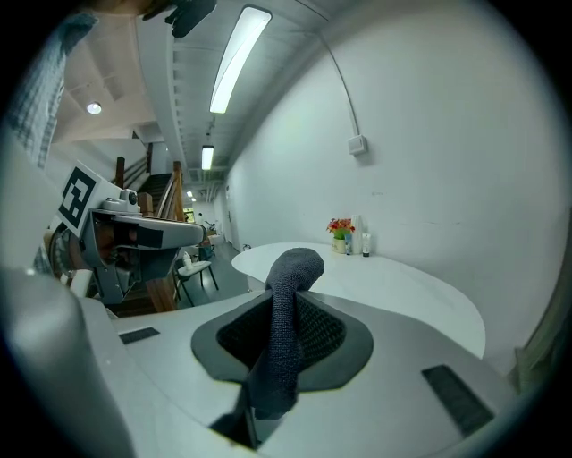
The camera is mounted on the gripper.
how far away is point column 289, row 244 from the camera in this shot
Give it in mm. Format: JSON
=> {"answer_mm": 1027}
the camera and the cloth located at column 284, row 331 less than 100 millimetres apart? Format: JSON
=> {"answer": true}
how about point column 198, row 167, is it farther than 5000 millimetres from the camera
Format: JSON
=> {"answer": false}
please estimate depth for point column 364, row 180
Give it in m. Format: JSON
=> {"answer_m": 0.637}
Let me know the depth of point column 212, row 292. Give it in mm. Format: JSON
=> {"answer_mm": 1648}
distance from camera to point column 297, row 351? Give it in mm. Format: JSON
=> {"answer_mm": 67}
